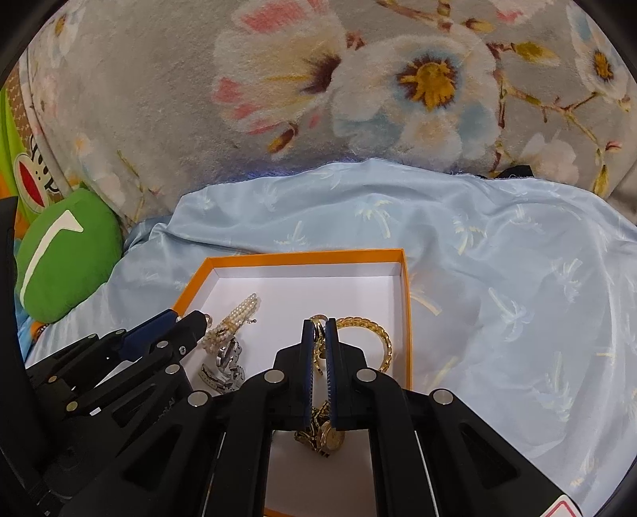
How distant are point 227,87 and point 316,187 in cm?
17.4

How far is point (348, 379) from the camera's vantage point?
0.08 meters

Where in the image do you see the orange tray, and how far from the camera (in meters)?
[406, 318], 0.165 meters

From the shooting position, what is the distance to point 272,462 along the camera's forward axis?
12.1 centimetres

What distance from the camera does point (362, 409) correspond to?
0.07 metres

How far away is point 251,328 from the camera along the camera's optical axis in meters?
0.21

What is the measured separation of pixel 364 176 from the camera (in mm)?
258

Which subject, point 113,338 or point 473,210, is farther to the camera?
point 473,210

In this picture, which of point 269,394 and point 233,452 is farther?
point 269,394

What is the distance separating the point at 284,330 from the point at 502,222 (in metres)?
0.24

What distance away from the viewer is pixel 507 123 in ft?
0.69

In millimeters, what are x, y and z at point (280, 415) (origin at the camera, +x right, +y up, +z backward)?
(-12, -45, -65)

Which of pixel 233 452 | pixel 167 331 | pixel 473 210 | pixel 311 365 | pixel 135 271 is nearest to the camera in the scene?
pixel 233 452

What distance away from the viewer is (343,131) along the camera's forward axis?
27.4cm

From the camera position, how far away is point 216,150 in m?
0.31

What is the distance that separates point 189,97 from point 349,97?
209 millimetres

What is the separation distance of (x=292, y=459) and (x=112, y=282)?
1.270 feet

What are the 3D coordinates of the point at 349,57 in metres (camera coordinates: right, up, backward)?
(0.031, 0.228, -0.194)
